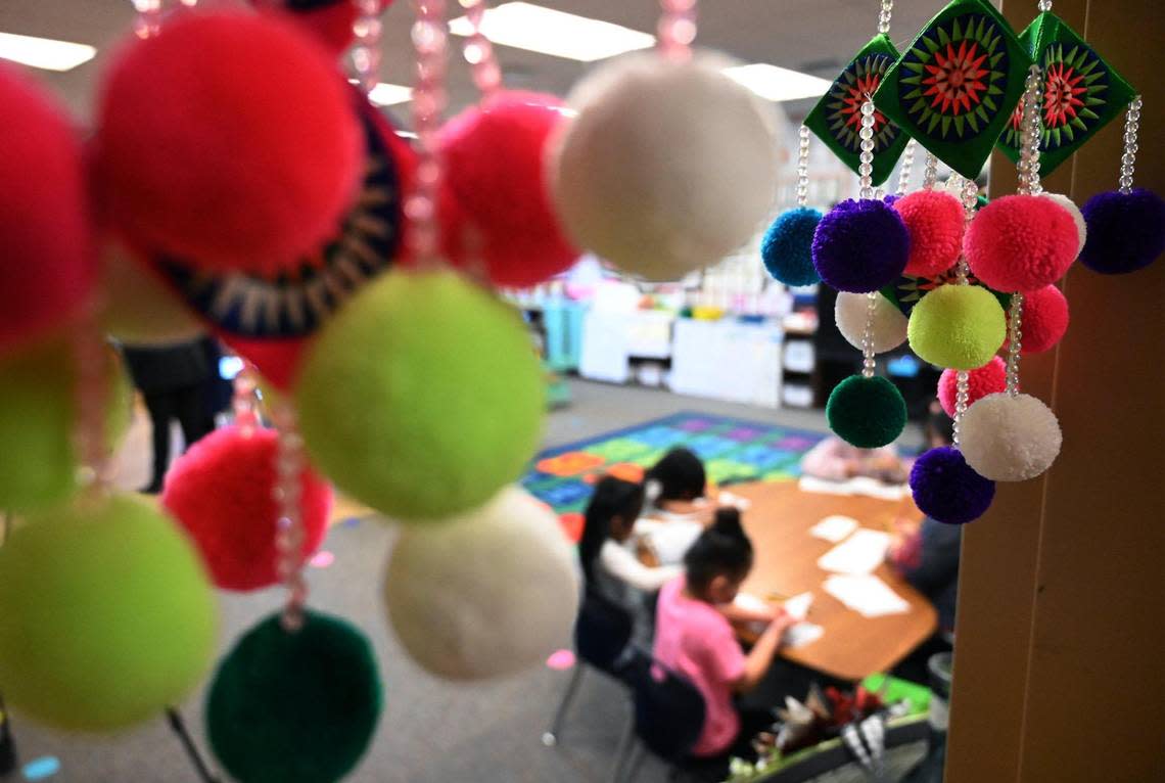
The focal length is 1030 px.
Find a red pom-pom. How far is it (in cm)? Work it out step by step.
Location: (227, 143)
Endpoints: (106, 78), (346, 209)
Span in pixels = √((346 - 106)² + (209 - 78)²) = 273 px
Actual span ≈ 5.1 cm
Distance = focal length · actual span / span in pixels = 1030 · 5.1 / 273 = 19.2 cm
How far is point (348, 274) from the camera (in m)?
0.23
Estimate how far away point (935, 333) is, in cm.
47.5
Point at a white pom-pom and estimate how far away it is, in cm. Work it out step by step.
Location: (664, 165)
Endpoints: (559, 216), (774, 110)
Span in pixels = √((774 - 559)² + (216 - 110)²) = 240 px
Actual span ≈ 5.0 cm
Distance = focal length · actual span / span in pixels = 1030 · 5.0 / 240 = 21.5 cm
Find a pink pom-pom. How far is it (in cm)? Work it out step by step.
Location: (508, 186)
Endpoints: (494, 96), (524, 284)
Span in pixels = √((524 - 494)² + (284 - 96)²) = 190 px
Actual span ≈ 4.6 cm
Distance = focal length · actual span / span in pixels = 1030 · 4.6 / 190 = 24.9 cm
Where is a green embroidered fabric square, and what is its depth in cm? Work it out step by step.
Location: (1067, 92)
Endpoints: (1050, 173), (1074, 31)
Span in pixels = √((1074 - 1050)² + (173 - 31)²) = 144 px
Actual span ≈ 7.2 cm
Distance = focal length · actual span / span in pixels = 1030 · 7.2 / 144 = 51.5 cm
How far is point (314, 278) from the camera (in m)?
0.23
